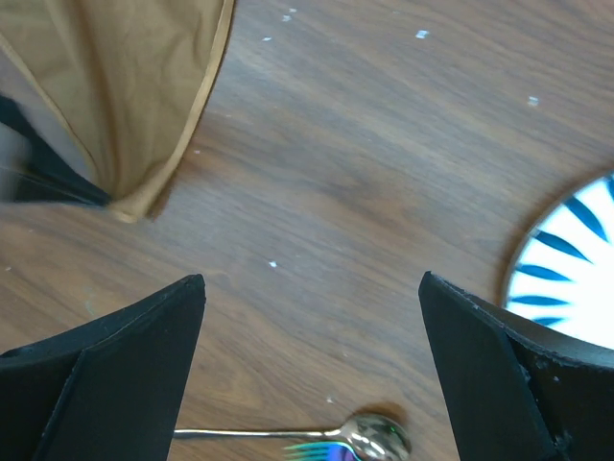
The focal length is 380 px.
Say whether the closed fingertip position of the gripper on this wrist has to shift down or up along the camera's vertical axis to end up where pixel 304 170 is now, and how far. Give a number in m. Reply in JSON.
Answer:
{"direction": "up", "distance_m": 0.067}

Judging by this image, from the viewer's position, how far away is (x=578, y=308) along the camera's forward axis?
258mm

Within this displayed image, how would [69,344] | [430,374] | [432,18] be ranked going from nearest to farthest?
[69,344] < [432,18] < [430,374]

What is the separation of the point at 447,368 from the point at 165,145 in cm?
26.4

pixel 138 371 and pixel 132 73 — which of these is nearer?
pixel 138 371

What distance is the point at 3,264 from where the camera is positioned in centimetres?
34.2

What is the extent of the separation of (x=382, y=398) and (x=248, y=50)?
0.935 ft

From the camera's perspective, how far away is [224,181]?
29.3cm

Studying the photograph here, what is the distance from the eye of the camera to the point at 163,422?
0.109m

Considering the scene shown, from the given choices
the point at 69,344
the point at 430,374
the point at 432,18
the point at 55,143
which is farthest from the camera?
the point at 55,143

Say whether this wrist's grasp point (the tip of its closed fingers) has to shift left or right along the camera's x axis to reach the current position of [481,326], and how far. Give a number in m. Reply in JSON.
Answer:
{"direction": "right", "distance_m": 0.043}

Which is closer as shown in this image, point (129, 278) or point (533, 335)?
point (533, 335)

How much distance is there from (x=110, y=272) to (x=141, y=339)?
0.264 metres

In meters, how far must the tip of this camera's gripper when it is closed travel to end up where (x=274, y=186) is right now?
0.151

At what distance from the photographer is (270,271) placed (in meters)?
0.299

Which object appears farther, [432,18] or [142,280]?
[142,280]

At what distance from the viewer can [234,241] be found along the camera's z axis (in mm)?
300

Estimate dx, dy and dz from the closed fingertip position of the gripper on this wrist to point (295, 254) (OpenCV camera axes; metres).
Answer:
(-0.013, -0.004, 0.143)

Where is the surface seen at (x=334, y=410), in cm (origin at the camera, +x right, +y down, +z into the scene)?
(1.6, 14.3, 30.9)

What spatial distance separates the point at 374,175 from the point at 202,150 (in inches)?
5.24

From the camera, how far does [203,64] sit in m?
0.281

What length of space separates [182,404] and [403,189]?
26.6 centimetres

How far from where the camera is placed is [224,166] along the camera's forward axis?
0.954 feet

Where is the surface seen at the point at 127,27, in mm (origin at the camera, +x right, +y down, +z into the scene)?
(-144, -160, 286)

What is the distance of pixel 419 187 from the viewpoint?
0.269m

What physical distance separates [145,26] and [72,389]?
29.8 centimetres

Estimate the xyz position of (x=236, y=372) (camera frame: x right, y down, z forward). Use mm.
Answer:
(-66, 115, 319)
